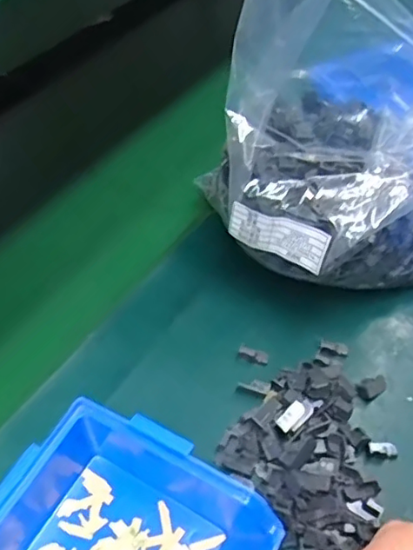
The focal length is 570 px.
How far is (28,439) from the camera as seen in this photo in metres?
0.39

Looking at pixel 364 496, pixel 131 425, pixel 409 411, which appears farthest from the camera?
pixel 409 411

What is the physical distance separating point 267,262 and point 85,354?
152mm

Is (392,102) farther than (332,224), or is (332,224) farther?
(392,102)

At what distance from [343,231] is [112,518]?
231 millimetres

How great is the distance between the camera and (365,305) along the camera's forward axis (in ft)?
1.50

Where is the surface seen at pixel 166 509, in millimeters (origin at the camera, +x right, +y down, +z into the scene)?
(-24, 143, 358)

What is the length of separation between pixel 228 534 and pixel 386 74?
1.160 ft

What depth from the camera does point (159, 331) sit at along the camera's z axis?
0.44m

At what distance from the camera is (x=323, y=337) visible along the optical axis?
1.410ft

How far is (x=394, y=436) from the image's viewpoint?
38.9 centimetres

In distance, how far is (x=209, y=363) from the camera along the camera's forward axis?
42.5 cm

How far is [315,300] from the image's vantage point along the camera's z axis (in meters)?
0.45

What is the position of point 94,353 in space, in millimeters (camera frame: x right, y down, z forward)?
(-84, 58, 432)

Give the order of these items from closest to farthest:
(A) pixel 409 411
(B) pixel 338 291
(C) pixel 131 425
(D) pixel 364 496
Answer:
(C) pixel 131 425 → (D) pixel 364 496 → (A) pixel 409 411 → (B) pixel 338 291

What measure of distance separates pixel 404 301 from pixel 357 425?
0.402 ft

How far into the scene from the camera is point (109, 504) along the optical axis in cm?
36.1

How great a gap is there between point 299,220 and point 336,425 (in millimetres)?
141

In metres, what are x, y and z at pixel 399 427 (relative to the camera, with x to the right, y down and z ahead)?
(0.133, 0.105, 0.395)

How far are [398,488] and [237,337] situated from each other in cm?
14.8

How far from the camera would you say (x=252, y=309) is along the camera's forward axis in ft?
1.46

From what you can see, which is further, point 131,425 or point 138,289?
point 138,289

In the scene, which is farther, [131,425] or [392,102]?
[392,102]
